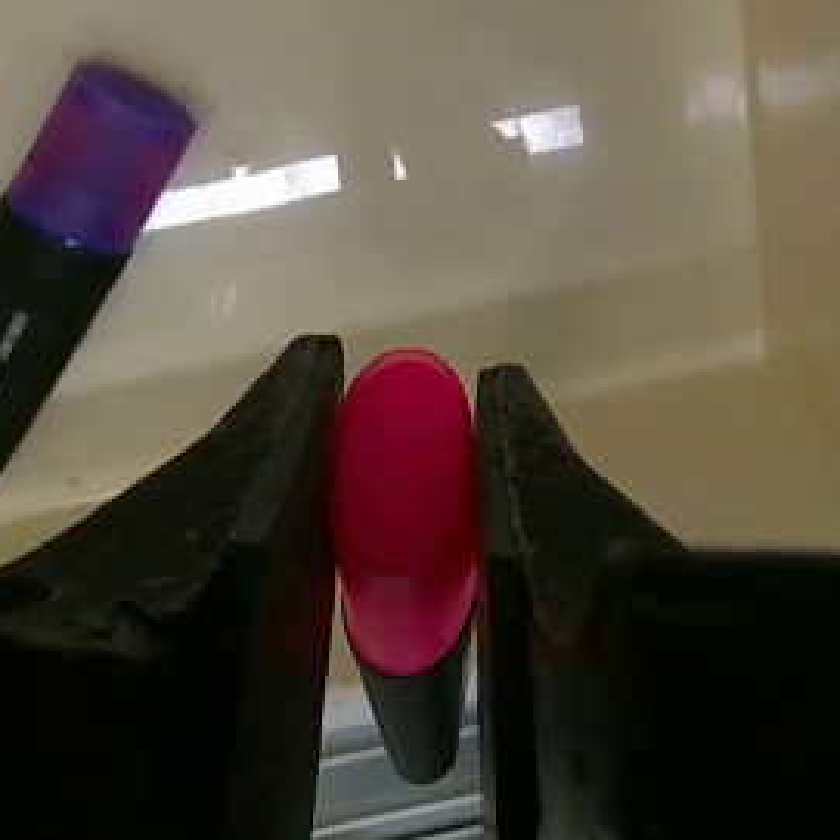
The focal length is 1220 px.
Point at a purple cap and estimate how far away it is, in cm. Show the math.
Location: (110, 144)
Endpoints: (57, 241), (145, 80)
Apparent size = √((145 − 57)² + (241 − 80)²) = 183 px
Real size ≈ 3.6 cm
Distance from the camera = focal length × real size ÷ apparent size = 1220 × 3.6 ÷ 183 = 24.0 cm
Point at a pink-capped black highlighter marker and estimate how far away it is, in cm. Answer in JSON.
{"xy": [407, 447], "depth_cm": 11.1}
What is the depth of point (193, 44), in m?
0.241
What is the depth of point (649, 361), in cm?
28.8
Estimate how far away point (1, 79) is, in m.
0.239
